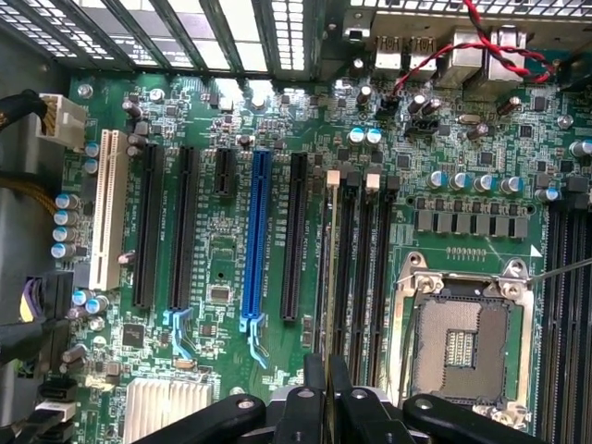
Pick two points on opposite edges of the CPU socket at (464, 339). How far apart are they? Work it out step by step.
True size ~ 7.7 cm
Edge pixels: (392, 335), (531, 344)
Size in the image = sqrt((531 - 392)**2 + (344 - 335)**2) = 139 px
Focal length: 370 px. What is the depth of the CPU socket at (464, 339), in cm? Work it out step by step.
Distance from the camera = focal length * true size / size in the image = 370 * 7.7 / 139 = 20.5 cm
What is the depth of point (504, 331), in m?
0.199
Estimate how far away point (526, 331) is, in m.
0.199
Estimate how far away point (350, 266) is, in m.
0.203
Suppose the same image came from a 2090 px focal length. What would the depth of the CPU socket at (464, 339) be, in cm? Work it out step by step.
Distance from the camera = focal length * true size / size in the image = 2090 * 7.7 / 139 = 115.8 cm
